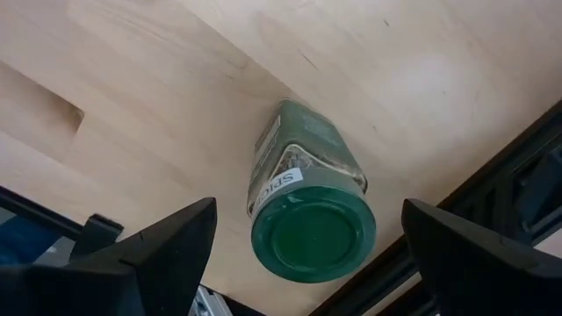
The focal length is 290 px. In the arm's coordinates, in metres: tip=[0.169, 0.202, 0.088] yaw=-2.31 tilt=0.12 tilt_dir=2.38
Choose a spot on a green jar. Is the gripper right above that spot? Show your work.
Green jar: pixel (307, 197)
Where the gripper would land: (310, 208)
Error right in the picture: about -0.003 m
Error up in the picture: about 0.014 m
Picture right, in the arm's axes = (cos(yaw), sin(yaw)) = (cos(-2.31), sin(-2.31)) = (-0.674, -0.739)
Picture up, in the arm's axes = (-sin(yaw), cos(yaw)) = (0.739, -0.674)
Move = error right * picture right + error up * picture up = -0.003 * (-0.674, -0.739) + 0.014 * (0.739, -0.674) = (0.012, -0.007) m
Target = tip + move = (0.169, 0.202) + (0.012, -0.007) = (0.181, 0.195) m
Length of the move = sqrt(0.012^2 + (-0.007)^2) = 0.014 m
Lined up (within 0.02 m)? 0.014 < 0.02, so yes
